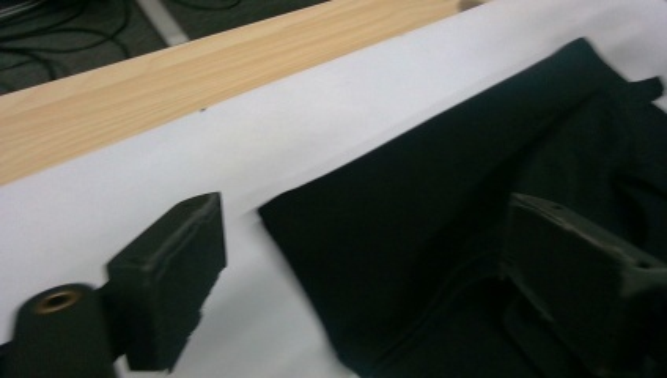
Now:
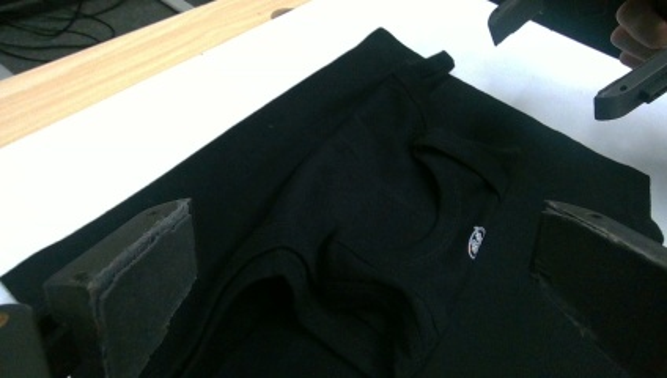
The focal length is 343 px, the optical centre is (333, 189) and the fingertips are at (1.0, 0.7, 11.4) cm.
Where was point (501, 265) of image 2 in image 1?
out of view
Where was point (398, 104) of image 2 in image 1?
[603, 126]
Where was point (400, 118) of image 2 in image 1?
[605, 142]
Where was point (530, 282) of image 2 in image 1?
out of view
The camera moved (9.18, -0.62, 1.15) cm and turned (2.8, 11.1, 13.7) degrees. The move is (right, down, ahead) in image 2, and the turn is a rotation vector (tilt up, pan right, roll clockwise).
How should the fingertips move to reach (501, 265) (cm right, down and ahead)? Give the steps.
In image 1: out of view, so can't triangulate
Depth by eye ≈ 23.4 cm
Right of the camera = (x − centre x) × depth / focal length = (501 − 333) × 23.4 / 343 = 11.5 cm
Down from the camera = (y − centre y) × depth / focal length = (265 − 189) × 23.4 / 343 = 5.2 cm
Offset = (right, down, depth) − fingertips = (11.5, 5.2, 23.4) − (1.0, 0.7, 11.4) = (10.5, 4.5, 12.0) cm
If I closed now, would that point be between the fingertips? no
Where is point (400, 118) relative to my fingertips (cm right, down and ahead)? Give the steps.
In image 1: (605, 142)
Lens distortion: small
Without the rotation = (605, 142) rotated by (-2.8, -11.1, -13.7) degrees = (495, 115)
Shift in x = 495 − 400 = 95 px
Pixels from centre = 495 − 333 = 162 px
Depth = (focal length × move right − pixels from centre × move ahead) / shift = (343 × 9.18 − 162 × 1.15) / 95 = (3148.74 − 186.3) / 95 = 2962.44 / 95 = 31.2 cm
Right of the camera = (x − centre x) × depth / focal length = (400 − 333) × 31.2 / 343 = 6.1 cm
Down from the camera = (y − centre y) × depth / focal length = (118 − 189) × 31.2 / 343 = -6.5 cm
Offset = (right, down, depth) − fingertips = (6.1, -6.5, 31.2) − (1.0, 0.7, 11.4) = (5.1, -7.2, 19.8) cm
If I closed now, would that point be between the fingertips? no
